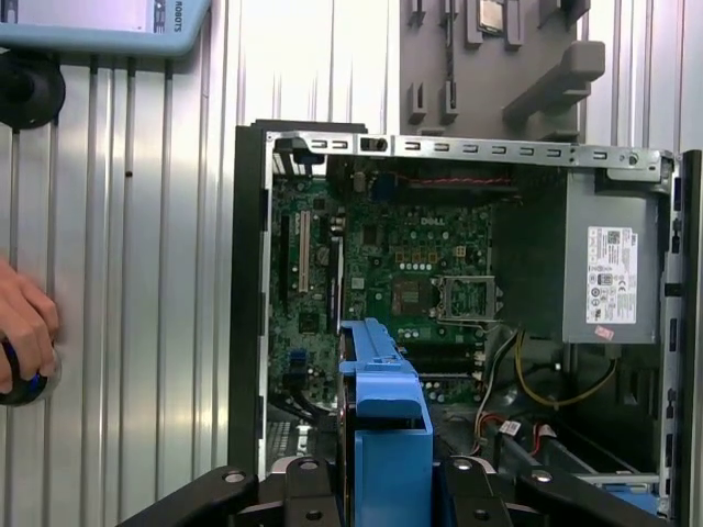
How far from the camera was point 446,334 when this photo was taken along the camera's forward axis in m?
0.483

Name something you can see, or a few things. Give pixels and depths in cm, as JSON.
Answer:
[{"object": "case", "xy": [247, 331], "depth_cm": 31.3}, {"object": "power-supply box", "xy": [615, 276], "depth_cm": 34.8}]

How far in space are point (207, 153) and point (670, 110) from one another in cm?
55.0

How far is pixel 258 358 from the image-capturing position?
1.036ft

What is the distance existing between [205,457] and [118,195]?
30.6 cm

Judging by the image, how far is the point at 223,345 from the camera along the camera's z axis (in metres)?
0.484

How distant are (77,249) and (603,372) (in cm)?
57.3

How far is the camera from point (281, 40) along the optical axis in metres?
0.488

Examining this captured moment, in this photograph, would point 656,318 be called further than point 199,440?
No

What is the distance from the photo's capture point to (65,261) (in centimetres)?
47.3

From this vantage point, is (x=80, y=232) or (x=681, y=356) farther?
(x=80, y=232)

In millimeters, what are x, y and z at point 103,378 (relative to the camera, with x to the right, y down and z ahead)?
(-271, 119, 476)

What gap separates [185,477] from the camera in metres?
0.480

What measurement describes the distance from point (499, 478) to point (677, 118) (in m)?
0.587

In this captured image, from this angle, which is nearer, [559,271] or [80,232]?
[559,271]

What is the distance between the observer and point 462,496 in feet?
0.326

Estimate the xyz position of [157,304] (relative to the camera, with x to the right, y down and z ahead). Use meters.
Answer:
(-0.212, 0.038, 0.479)

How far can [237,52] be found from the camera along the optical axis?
485 mm
